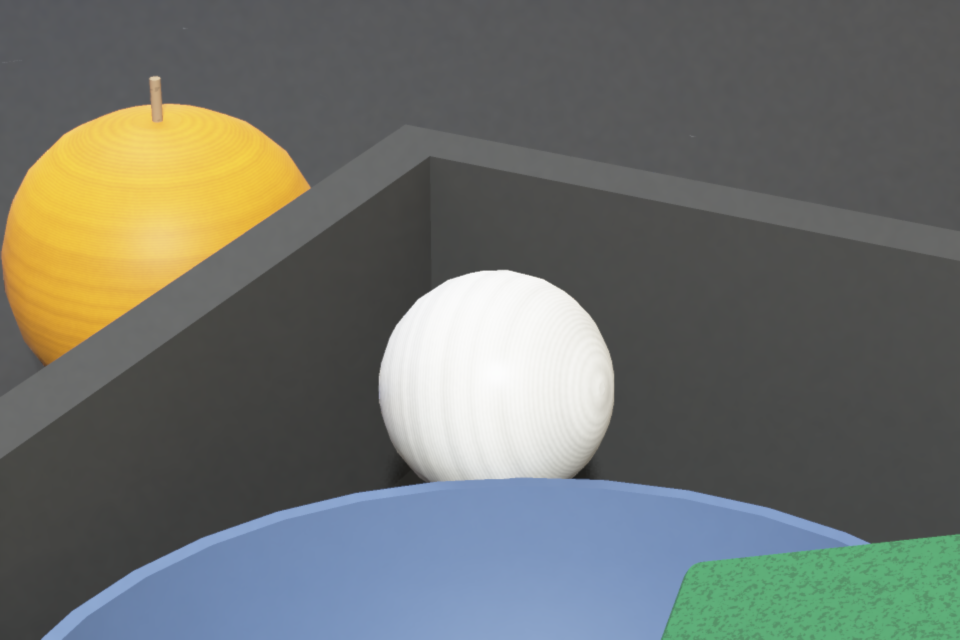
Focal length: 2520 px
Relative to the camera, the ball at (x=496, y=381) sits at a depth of 437 mm.
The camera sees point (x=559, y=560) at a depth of 444 mm.
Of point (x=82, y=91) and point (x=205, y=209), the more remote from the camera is point (x=82, y=91).
